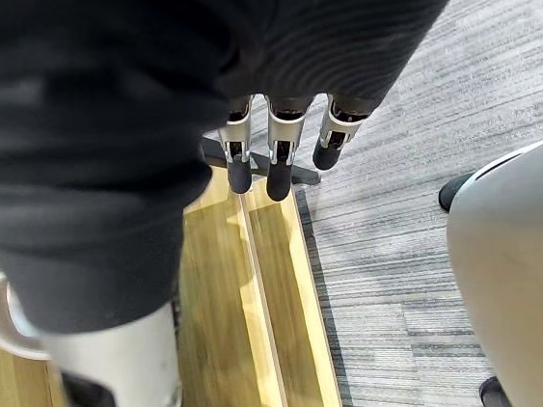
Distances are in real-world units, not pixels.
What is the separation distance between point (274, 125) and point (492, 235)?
11.5cm

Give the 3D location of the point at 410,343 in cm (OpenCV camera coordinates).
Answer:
(24.5, 24.9, 51.8)

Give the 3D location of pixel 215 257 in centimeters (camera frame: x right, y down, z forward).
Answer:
(-7.6, 7.3, 38.3)

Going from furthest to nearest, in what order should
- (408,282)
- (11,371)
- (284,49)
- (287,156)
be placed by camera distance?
(408,282) > (11,371) > (287,156) > (284,49)

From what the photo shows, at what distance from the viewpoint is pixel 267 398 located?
1.138ft

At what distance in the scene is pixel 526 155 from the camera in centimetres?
13.8

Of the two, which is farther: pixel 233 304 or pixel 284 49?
pixel 233 304

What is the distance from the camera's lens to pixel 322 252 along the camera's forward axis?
23.52 inches

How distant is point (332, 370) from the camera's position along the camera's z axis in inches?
19.68

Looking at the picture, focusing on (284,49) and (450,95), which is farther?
(450,95)

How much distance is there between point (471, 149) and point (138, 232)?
55.1 cm

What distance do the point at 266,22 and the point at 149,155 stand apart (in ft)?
0.108

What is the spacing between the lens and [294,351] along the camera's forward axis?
507 mm

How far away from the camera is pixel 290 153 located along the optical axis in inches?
6.24

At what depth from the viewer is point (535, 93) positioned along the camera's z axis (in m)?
0.433

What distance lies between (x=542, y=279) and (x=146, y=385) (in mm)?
147

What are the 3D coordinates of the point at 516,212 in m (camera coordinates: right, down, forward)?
(0.105, 0.004, 0.128)

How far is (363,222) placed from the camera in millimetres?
558

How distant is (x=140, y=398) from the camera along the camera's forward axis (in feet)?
0.200

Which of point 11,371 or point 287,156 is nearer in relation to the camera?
point 287,156

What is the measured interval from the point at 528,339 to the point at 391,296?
43.3 cm

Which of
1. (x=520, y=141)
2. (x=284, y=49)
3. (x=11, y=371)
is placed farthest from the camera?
(x=520, y=141)

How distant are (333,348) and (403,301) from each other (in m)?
0.173
